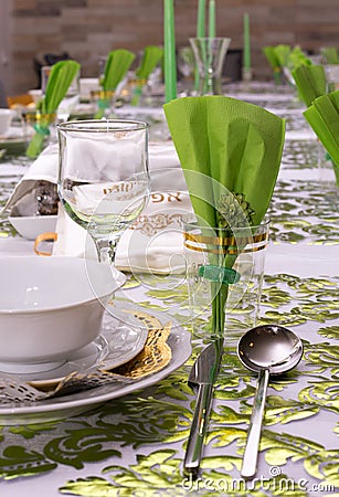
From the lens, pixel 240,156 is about 40 inches away.
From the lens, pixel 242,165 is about 40 inches away.
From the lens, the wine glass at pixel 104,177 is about 42 inches away.
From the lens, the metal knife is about 36 inches away.
